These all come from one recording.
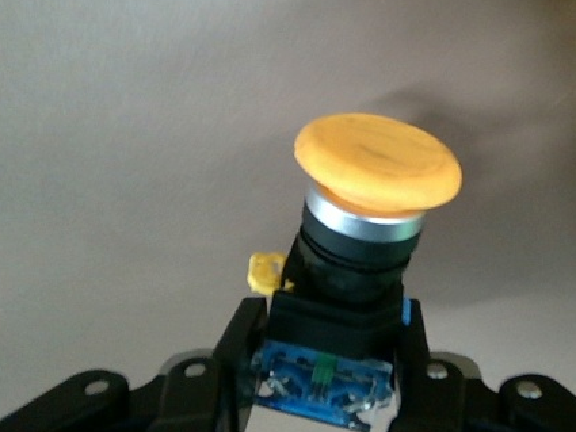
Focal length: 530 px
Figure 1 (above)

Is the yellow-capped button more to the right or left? Right.
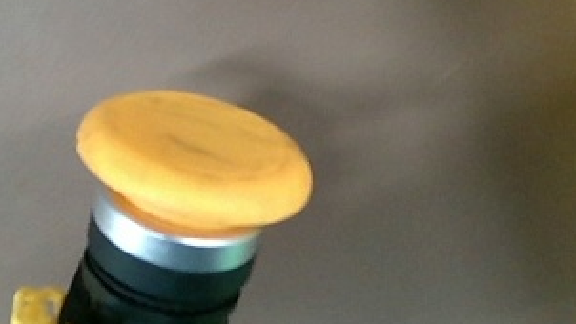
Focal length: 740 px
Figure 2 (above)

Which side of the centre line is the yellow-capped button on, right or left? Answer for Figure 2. Left.
